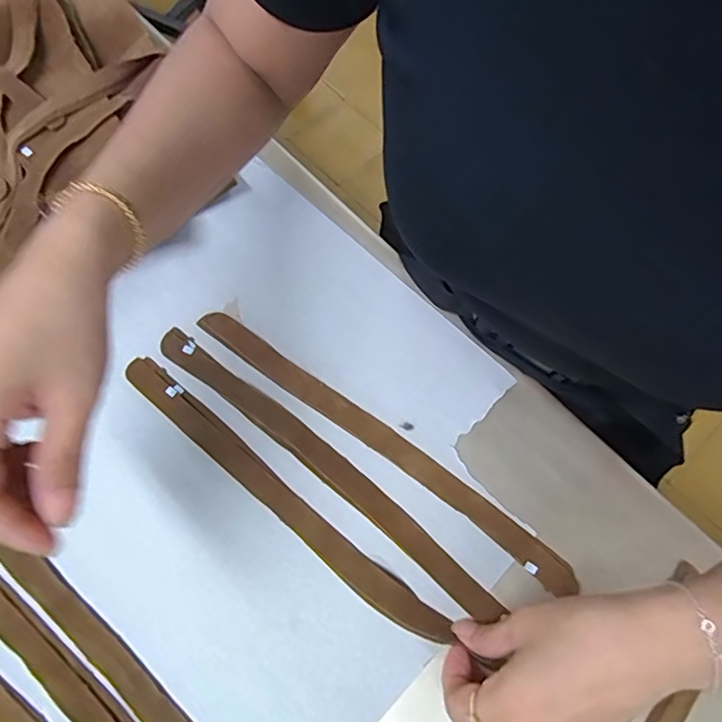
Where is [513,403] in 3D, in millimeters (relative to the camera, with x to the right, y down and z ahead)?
(111, 31, 397)

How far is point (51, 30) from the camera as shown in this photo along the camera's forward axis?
0.467 m

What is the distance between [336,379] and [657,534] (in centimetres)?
24.4

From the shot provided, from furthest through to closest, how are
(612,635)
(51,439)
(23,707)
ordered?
(23,707) > (612,635) > (51,439)

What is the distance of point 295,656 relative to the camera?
0.344m

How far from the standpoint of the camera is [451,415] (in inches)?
15.64

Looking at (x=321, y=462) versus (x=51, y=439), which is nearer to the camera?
(x=51, y=439)

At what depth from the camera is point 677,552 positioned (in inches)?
14.30

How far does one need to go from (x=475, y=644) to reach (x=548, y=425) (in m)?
0.153

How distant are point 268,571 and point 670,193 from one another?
1.046ft

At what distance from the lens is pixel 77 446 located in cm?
24.2

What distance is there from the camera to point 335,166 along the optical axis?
1339mm

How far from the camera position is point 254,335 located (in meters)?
0.415

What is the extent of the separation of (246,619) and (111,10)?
0.540 metres

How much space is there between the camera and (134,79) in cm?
45.3

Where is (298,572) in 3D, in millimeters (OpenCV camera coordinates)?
(-41, 140, 361)

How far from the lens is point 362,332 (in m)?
0.422

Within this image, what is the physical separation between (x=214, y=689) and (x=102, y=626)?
0.271ft

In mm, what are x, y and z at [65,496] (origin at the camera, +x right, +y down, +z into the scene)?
(-131, 60, 241)

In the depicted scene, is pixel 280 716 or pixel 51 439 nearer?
pixel 51 439

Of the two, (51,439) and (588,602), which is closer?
(51,439)

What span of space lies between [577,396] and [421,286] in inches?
5.59

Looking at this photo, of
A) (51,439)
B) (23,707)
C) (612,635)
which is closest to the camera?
(51,439)
